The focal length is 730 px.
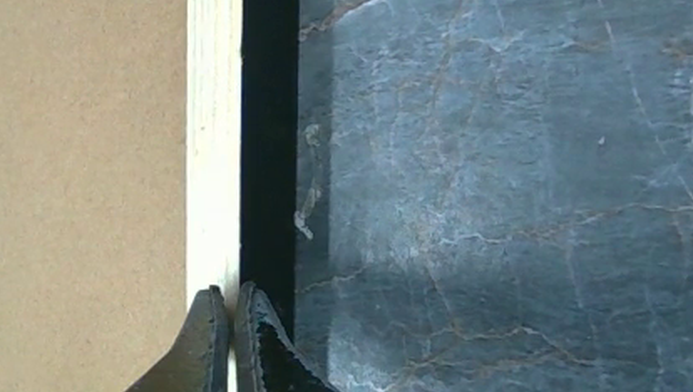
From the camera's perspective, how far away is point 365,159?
155 millimetres

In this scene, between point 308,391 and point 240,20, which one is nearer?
point 308,391

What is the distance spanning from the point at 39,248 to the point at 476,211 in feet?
0.41

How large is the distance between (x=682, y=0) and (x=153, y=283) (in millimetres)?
125

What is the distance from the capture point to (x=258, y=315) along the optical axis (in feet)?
0.40

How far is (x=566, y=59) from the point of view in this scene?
13.5 centimetres

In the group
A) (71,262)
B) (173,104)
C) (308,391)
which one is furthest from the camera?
(71,262)

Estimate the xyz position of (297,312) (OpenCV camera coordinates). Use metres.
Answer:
(-0.012, 0.026, 0.163)

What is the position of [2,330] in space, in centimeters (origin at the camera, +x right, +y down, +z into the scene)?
(-10.5, 4.1, 20.7)

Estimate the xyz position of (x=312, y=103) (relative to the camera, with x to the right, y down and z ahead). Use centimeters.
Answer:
(-0.8, -2.0, 16.1)

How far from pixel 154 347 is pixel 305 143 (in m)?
0.06

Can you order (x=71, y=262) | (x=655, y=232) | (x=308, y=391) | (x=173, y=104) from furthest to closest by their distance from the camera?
(x=71, y=262) → (x=173, y=104) → (x=655, y=232) → (x=308, y=391)

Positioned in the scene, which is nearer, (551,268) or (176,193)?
(551,268)

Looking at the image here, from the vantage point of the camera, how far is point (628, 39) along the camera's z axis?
0.428 feet

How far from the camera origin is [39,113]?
195 millimetres

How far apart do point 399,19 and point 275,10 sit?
0.03 metres

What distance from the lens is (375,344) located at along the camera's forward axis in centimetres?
15.5

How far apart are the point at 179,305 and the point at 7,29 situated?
3.93 inches

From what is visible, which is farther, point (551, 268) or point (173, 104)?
point (173, 104)

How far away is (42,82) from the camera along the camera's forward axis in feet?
0.64

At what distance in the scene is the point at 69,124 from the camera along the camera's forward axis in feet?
0.62

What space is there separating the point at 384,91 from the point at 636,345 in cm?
6.7

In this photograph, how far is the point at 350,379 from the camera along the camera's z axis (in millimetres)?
158
